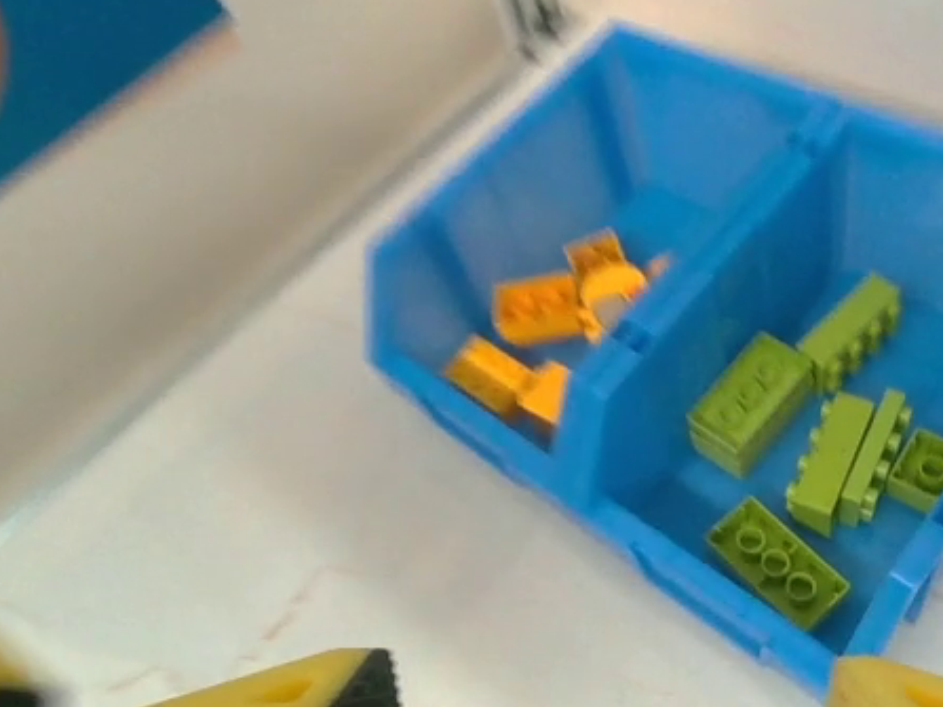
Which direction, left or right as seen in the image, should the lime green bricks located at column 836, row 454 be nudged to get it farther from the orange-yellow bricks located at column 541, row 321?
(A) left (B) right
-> (B) right
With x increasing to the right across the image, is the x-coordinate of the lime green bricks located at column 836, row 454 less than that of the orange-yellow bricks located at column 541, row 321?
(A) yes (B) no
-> (B) no
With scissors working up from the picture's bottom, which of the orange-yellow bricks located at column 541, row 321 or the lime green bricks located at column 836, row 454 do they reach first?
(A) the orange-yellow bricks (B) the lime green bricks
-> (B) the lime green bricks
